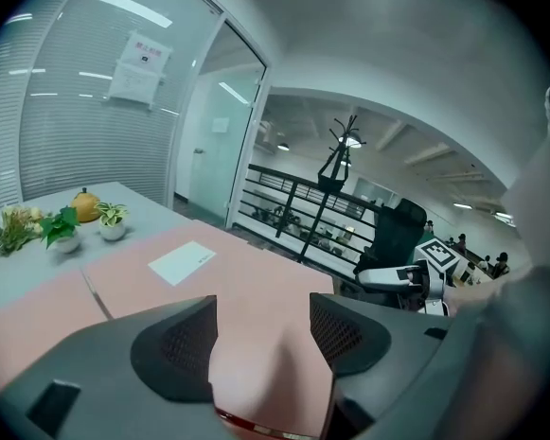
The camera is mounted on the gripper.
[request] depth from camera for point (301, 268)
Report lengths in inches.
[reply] roughly 10.0 inches
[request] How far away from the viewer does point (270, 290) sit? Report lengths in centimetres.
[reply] roughly 18.4 centimetres
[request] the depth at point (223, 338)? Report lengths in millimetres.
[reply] roughly 105 millimetres
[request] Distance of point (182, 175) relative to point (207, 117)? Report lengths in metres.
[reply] roughly 1.121 metres
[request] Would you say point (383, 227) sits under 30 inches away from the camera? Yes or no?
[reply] no
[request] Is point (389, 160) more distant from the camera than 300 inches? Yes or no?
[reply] no
